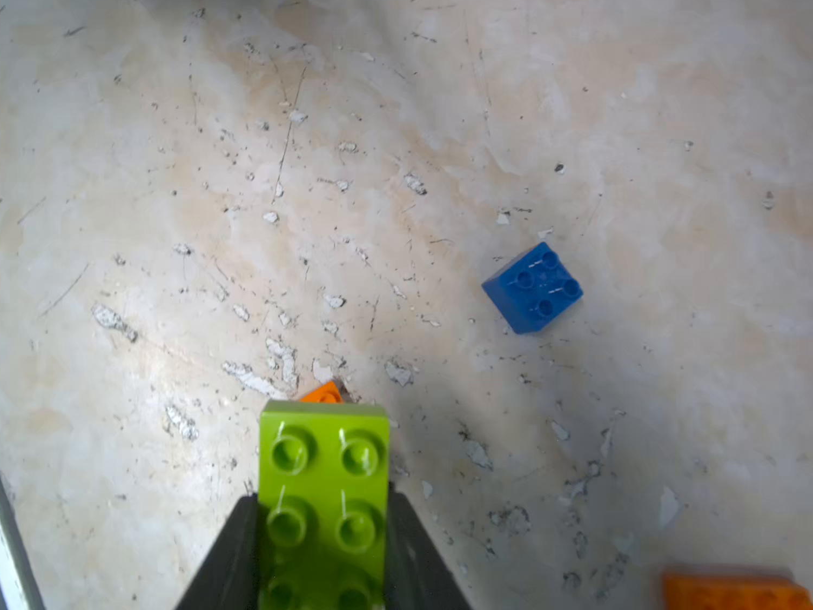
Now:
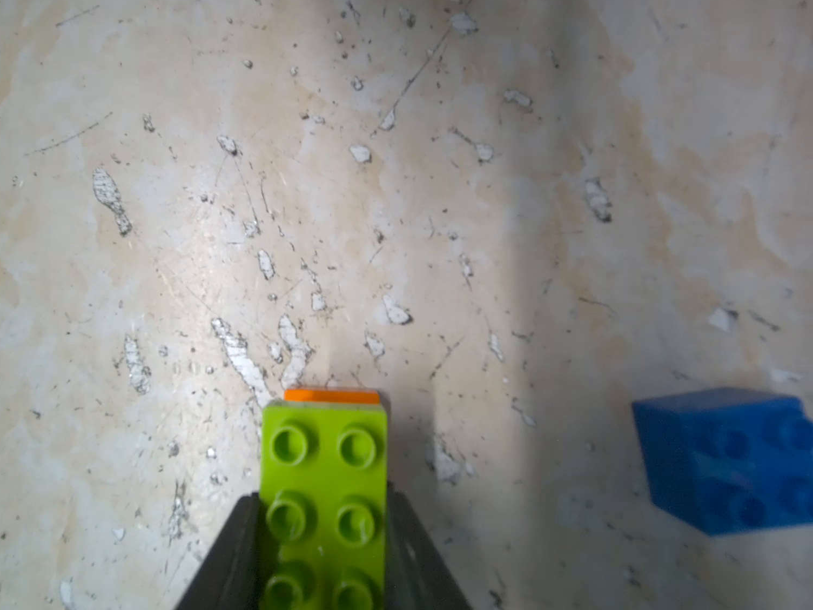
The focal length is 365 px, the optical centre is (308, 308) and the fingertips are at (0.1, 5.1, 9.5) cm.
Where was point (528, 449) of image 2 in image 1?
[442, 340]
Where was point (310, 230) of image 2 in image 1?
[260, 277]
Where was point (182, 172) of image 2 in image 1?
[158, 280]
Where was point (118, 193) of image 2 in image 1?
[117, 315]
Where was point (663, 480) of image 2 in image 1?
[511, 317]
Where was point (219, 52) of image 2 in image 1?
[150, 193]
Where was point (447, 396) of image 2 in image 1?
[385, 334]
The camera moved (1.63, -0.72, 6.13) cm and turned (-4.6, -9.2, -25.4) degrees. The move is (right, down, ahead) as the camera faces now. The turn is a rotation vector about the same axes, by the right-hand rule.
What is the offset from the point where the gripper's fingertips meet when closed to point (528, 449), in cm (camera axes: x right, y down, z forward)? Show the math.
Match in image 1: (442, 340)
Lens distortion: small
Without the rotation = (442, 340) rotated by (4.6, 9.2, 25.4) degrees = (487, 384)
Disparity in y = 384 - 449 = -65 px
Pixels from centre = 384 - 308 = 76 px
Depth = (focal length * move down - pixels from centre * move ahead) / disparity = (365 * (-0.72) - 76 * 6.13) / (-65) = (-262.8 - 465.88) / (-65) = -728.68 / (-65) = 11.2 cm
Right of the camera: about 6.7 cm
Down from the camera: about 4.1 cm
Offset = (right, down, depth) - fingertips = (6.7, 4.1, 11.2) - (0.1, 5.1, 9.5) = (6.6, -1.0, 1.7) cm
Is that point where the fingertips would close? no
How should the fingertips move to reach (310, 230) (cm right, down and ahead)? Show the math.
Match in image 1: (260, 277)
Lens distortion: small
Without the rotation = (260, 277) rotated by (4.6, 9.2, 25.4) degrees = (341, 243)
Disparity in x = 341 - 310 = 31 px
Pixels from centre = 341 - 308 = 33 px
Depth = (focal length * move right - pixels from centre * move ahead) / disparity = (365 * 1.63 - 33 * 6.13) / 31 = (594.95 - 202.29) / 31 = 392.66 / 31 = 12.7 cm
Right of the camera: about 0.1 cm
Down from the camera: about -2.5 cm
Offset = (right, down, depth) - fingertips = (0.1, -2.5, 12.7) - (0.1, 5.1, 9.5) = (0.0, -7.6, 3.2) cm
Is that point where the fingertips would close? no
